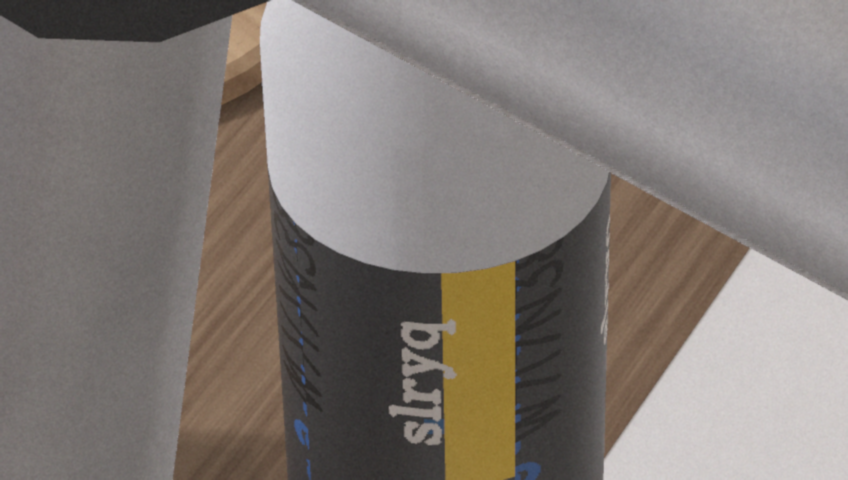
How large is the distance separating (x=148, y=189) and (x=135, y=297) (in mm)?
19

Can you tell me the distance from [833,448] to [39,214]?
47.4cm

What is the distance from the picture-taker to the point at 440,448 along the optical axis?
0.799m

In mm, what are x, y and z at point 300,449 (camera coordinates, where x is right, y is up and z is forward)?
(-29, -49, 828)

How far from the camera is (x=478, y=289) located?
0.766m

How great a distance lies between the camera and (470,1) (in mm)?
416

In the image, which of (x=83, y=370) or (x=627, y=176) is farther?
(x=83, y=370)

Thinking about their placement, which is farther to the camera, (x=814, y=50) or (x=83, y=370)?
(x=83, y=370)

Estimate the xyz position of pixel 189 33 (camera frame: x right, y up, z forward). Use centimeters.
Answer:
(-3.2, 2.8, 48.1)

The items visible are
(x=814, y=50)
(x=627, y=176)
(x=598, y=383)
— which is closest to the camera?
(x=814, y=50)

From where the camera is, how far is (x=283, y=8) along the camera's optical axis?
2.468 feet

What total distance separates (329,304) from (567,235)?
2.16 inches

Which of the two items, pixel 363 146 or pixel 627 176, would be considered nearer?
pixel 627 176

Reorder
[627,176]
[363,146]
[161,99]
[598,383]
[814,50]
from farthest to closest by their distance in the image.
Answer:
[598,383], [363,146], [161,99], [627,176], [814,50]

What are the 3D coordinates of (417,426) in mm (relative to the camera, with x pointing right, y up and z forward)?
(-1, -42, 795)

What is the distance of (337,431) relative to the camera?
80.7cm

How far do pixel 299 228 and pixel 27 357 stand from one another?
0.274m

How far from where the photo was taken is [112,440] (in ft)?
1.708

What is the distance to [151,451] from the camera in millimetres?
532

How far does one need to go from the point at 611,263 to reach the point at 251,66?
0.125 meters

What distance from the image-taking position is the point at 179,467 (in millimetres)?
927

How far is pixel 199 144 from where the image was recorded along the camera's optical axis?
500mm

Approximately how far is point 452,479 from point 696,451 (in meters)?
0.139
